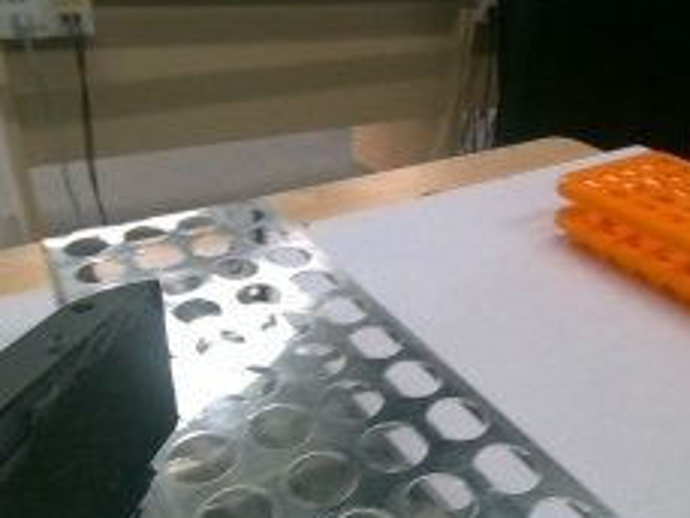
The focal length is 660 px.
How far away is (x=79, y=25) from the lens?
1425 mm

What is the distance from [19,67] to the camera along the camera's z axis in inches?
56.00

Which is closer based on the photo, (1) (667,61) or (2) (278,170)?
(1) (667,61)

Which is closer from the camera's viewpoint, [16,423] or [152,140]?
[16,423]

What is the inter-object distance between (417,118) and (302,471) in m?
1.84

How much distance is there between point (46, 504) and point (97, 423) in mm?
11

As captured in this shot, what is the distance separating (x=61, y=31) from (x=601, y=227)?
1304 millimetres

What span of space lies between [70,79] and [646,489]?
1.47 meters

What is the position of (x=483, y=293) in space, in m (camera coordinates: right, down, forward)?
(0.087, 0.022, 0.401)

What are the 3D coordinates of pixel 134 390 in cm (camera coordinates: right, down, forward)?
(-2.5, 1.6, 8.2)

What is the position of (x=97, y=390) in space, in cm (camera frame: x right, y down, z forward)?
(-2.7, 1.5, 7.5)

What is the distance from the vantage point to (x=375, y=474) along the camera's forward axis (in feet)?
0.57

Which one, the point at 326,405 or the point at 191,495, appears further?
the point at 326,405

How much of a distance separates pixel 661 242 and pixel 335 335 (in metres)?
0.25

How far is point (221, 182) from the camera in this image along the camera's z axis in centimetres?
223.3

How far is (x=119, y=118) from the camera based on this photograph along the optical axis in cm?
155.7

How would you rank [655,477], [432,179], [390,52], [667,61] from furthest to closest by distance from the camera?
1. [390,52]
2. [667,61]
3. [432,179]
4. [655,477]

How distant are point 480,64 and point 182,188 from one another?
102.3 centimetres

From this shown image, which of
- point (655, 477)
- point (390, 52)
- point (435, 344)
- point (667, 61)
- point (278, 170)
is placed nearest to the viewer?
point (655, 477)

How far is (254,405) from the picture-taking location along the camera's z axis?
0.655 ft

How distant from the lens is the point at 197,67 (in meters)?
1.58

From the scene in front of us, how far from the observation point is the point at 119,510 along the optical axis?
0.258ft

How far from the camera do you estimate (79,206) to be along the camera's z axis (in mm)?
1687
